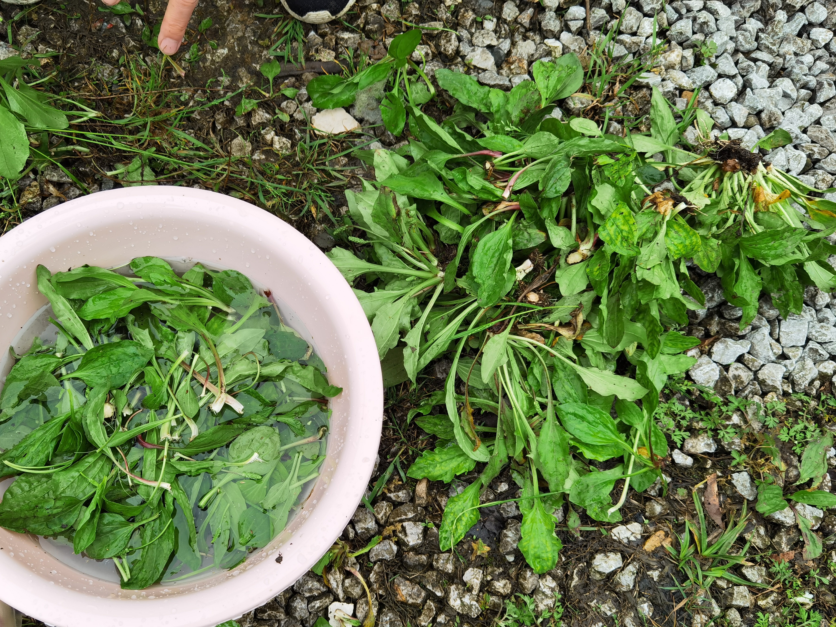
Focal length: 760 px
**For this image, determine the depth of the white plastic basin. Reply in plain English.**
In camera coordinates, the white plastic basin has a depth of 55.0 cm.

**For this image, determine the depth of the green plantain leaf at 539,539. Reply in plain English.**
In camera coordinates, the green plantain leaf at 539,539 has a depth of 61.9 cm.

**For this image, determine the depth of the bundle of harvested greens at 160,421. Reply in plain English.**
In camera coordinates, the bundle of harvested greens at 160,421 has a depth of 55.5 cm.

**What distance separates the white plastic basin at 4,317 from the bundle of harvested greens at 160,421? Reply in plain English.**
A string stretched from the white plastic basin at 4,317 to the bundle of harvested greens at 160,421 would measure 13.5 cm.

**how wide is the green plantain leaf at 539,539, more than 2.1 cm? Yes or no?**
yes

